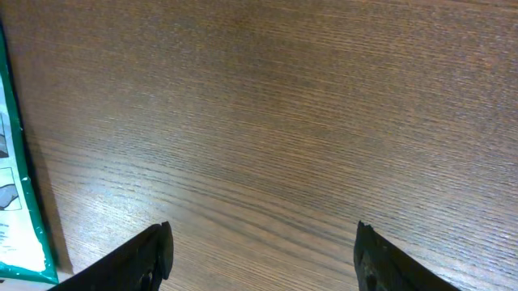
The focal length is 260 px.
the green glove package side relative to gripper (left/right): Left
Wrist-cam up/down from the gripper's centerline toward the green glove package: Down
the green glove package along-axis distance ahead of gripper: 10.7 centimetres
